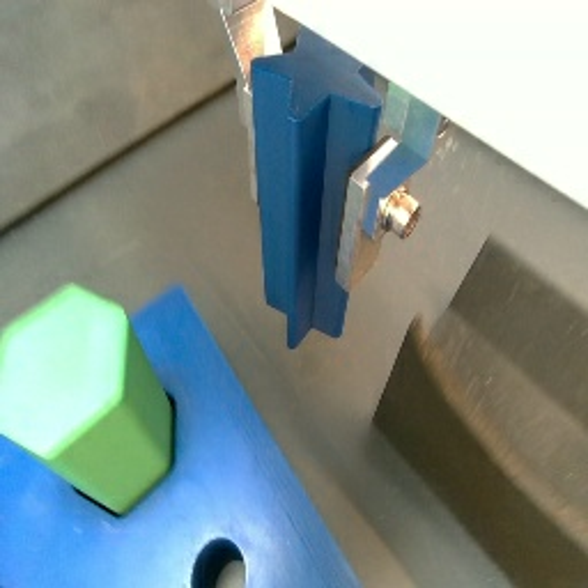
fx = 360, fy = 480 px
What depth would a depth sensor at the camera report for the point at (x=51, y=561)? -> Around 0.126 metres
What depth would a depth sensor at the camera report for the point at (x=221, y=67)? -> Around 0.333 metres
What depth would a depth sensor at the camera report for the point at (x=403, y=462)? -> Around 0.191 metres
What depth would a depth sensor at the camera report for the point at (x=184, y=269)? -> Around 0.247 metres
